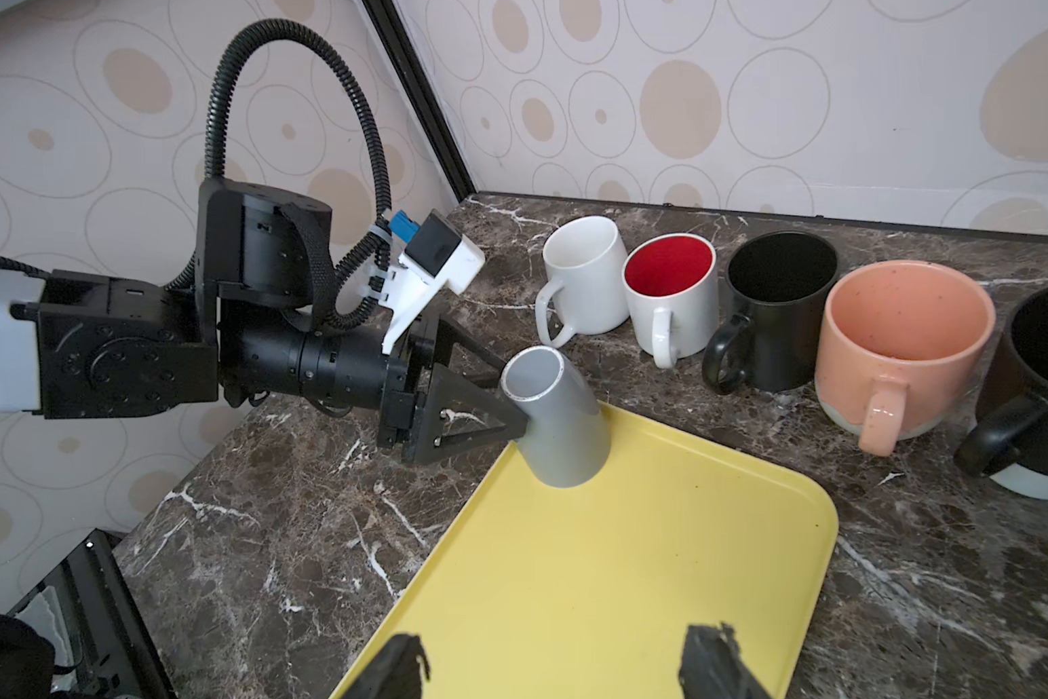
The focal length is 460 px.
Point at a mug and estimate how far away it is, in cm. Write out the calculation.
Pixel: (560, 426)
Edge pixels: (532, 347), (579, 485)
Size in pixels = √((579 - 532)² + (485 - 347)²) = 146 px
Real size ≈ 11.9 cm
Depth = focal length × real size / size in pixels = 460 × 11.9 / 146 = 37.5 cm
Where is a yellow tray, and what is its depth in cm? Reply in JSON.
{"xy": [572, 589], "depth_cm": 34.8}
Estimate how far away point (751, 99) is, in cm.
49.7
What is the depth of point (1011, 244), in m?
0.41
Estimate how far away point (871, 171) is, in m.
0.48
